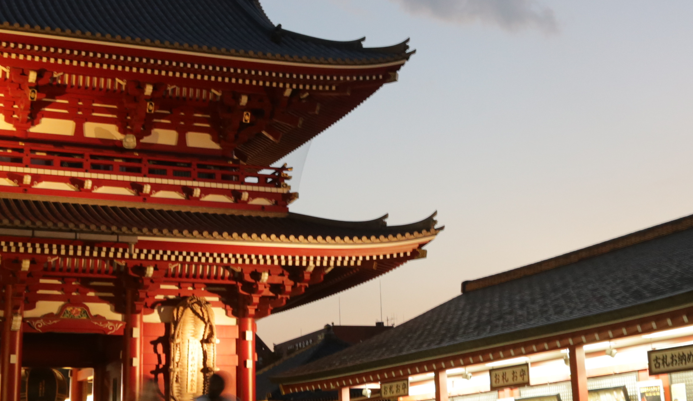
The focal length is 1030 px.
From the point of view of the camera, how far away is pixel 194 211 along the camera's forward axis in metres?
20.9

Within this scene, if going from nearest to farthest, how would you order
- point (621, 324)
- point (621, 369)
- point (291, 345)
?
1. point (621, 324)
2. point (621, 369)
3. point (291, 345)

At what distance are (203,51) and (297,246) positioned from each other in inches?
166

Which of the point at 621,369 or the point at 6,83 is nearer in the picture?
the point at 621,369

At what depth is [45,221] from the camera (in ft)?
59.7

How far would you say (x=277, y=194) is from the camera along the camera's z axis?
2173cm

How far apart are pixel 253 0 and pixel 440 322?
1079 centimetres

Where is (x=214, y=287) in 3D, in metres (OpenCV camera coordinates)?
(-2.69, 1.75, 21.02)

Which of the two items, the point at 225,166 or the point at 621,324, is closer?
the point at 621,324

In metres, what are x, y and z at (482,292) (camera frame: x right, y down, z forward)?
(3.40, 2.29, 25.90)

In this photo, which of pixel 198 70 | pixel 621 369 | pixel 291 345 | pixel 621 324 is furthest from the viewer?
pixel 291 345

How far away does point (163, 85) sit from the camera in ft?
68.2

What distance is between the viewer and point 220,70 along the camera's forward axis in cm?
2033

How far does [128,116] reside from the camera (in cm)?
2130

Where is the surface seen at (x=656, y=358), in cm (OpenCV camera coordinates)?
(440, 223, 1475)

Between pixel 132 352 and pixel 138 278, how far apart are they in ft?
4.69

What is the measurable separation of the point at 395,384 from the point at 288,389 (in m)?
4.36

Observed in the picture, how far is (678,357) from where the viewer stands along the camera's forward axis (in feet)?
46.9

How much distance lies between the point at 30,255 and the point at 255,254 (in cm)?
409

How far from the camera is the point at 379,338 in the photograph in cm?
2415

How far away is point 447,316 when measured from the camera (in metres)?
23.3

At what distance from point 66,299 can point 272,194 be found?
4684 mm

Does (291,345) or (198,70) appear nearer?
(198,70)
